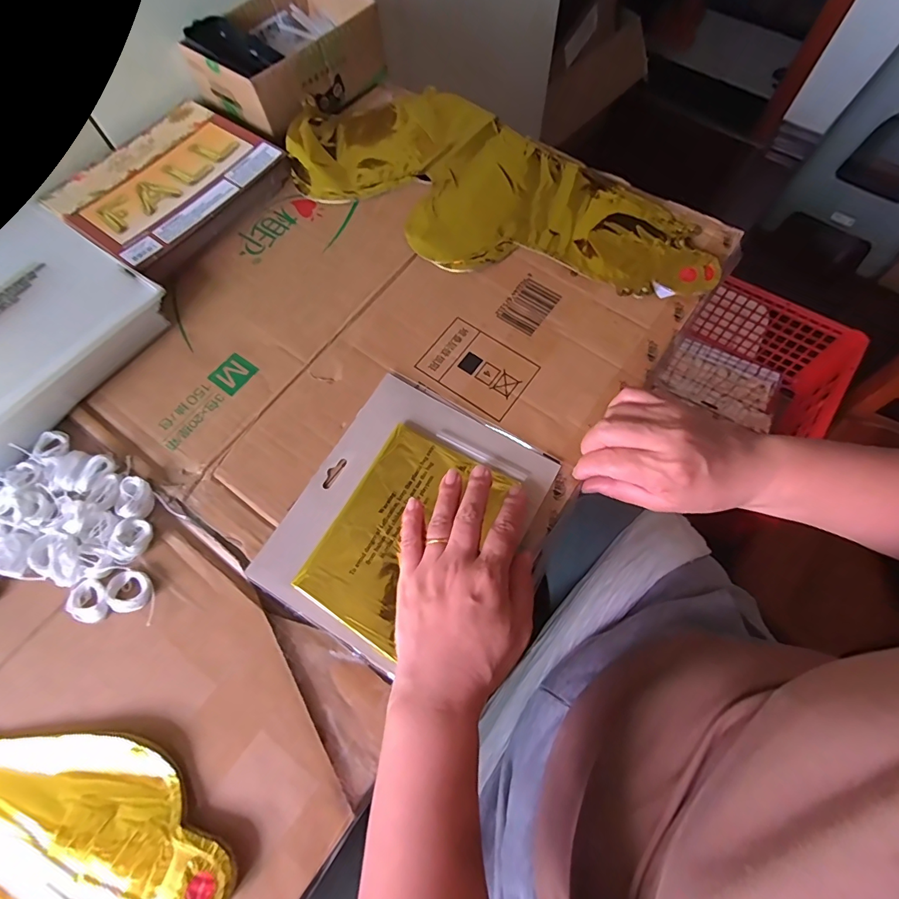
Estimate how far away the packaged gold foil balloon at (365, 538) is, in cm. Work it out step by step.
Edge pixels: (483, 420), (329, 635)
Actual size ≈ 20.2 cm
Size in the image = √((483 - 329)² + (635 - 420)²) = 264 px
Focal length ≈ 450 px
Depth = focal length × actual size / size in the image = 450 × 20.2 / 264 = 34.4 cm
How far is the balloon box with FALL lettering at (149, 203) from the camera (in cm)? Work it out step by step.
Edge pixels: (96, 246), (245, 128)
Actual size ≈ 19.7 cm
Size in the image = √((245 - 96)² + (246 - 128)²) = 190 px
Depth = focal length × actual size / size in the image = 450 × 19.7 / 190 = 46.7 cm
